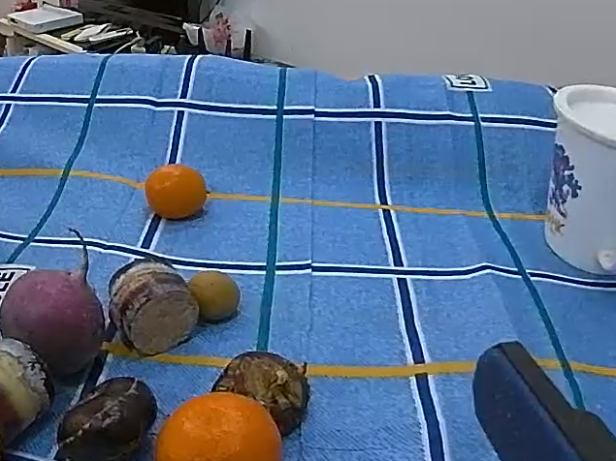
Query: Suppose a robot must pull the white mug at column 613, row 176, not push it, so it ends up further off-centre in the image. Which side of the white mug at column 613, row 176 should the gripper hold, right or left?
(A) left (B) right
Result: (B)
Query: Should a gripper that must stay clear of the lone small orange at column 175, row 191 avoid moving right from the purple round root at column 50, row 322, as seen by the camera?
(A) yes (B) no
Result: (A)
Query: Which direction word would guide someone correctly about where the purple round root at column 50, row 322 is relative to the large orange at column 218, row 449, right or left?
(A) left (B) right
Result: (A)
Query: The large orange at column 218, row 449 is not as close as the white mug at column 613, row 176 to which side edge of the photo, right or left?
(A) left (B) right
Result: (B)
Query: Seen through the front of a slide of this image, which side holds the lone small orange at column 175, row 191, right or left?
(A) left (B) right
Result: (A)
